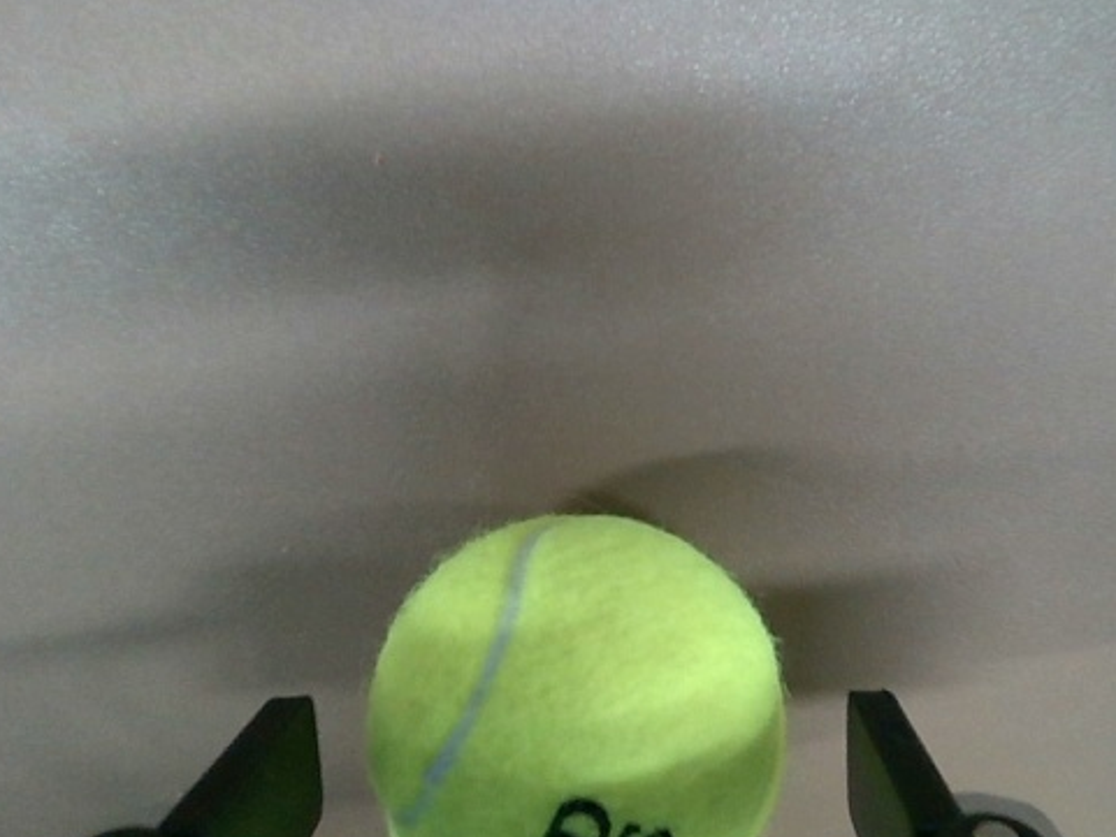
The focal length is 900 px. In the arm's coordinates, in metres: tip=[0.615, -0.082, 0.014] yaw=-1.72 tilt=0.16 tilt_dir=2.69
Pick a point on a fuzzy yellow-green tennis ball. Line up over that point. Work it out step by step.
Fuzzy yellow-green tennis ball: pixel (576, 722)
Where the gripper would land: (584, 715)
Offset right in the picture ≈ 0.003 m
Offset up in the picture ≈ 0.024 m
Picture right, in the arm's axes = (cos(yaw), sin(yaw)) = (cos(-1.72), sin(-1.72)) = (-0.149, -0.989)
Picture up, in the arm's axes = (-sin(yaw), cos(yaw)) = (0.989, -0.149)
Move = offset right × picture right + offset up × picture up = 0.003 × (-0.149, -0.989) + 0.024 × (0.989, -0.149) = (0.023, -0.007) m
New position = tip + move = (0.615, -0.082) + (0.023, -0.007) = (0.638, -0.089) m
Distance to move = √(0.023² + (-0.007)²) = 0.024 m
Lined up to begin with (within 0.02 m)? 0.024 ≥ 0.02, so no
